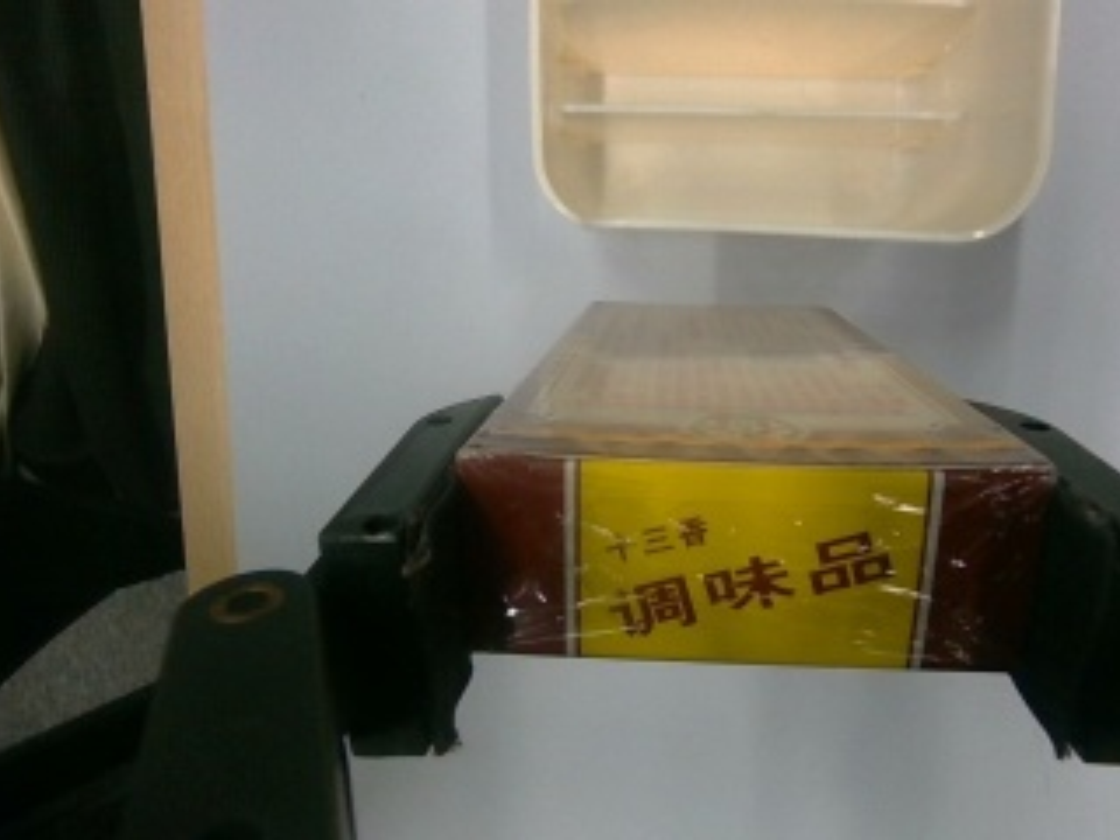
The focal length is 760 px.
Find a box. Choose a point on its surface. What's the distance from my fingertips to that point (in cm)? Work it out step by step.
Where the fingertips would meet: at (709, 463), depth ~ 11.2 cm
Box: at (750, 502), depth ~ 7.6 cm
Ahead = object depth - fingertip depth = 7.6 - 11.2 = -3.6 cm
Right of the fingertips ~ 0.1 cm
Down from the fingertips ~ 0.2 cm
Straight-line distance = sqrt(ahead**2 + right**2 + down**2) = sqrt((-3.6)**2 + 0.1**2 + 0.2**2) = 3.6 cm
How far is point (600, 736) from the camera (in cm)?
33.0
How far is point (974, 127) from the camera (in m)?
0.23
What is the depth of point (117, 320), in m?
0.35
